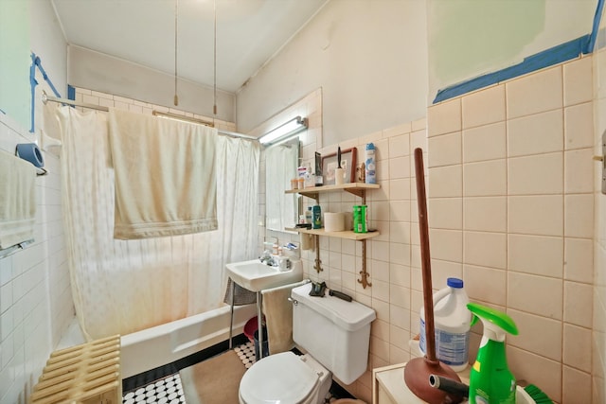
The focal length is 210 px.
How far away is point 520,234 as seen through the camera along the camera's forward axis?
697mm

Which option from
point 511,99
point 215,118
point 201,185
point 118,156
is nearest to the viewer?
point 511,99

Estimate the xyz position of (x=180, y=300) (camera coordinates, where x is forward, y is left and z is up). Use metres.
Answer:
(1.91, 1.10, -0.88)

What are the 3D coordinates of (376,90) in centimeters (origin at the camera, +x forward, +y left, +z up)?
(121, -42, 64)

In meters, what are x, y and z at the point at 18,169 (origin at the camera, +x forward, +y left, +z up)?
(0.71, 0.94, 0.11)

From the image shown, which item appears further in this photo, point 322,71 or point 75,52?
point 75,52

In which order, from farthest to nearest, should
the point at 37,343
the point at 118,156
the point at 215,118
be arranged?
the point at 215,118
the point at 118,156
the point at 37,343

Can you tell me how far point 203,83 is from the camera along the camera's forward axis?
96.0 inches

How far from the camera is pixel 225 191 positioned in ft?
6.89

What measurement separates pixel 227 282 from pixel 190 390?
77cm

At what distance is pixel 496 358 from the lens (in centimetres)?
53

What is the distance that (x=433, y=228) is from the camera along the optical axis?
892mm

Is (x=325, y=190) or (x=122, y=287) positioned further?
(x=122, y=287)

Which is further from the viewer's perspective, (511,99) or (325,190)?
(325,190)

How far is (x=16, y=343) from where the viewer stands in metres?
0.86

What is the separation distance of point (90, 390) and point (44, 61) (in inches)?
73.3

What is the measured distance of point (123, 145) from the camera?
152 centimetres

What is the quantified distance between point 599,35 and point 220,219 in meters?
2.26

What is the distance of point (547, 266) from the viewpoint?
25.6 inches

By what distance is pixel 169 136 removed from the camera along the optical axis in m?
1.66

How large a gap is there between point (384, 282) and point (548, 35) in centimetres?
112

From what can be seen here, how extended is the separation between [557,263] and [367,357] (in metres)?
1.01

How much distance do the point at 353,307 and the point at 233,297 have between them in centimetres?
113
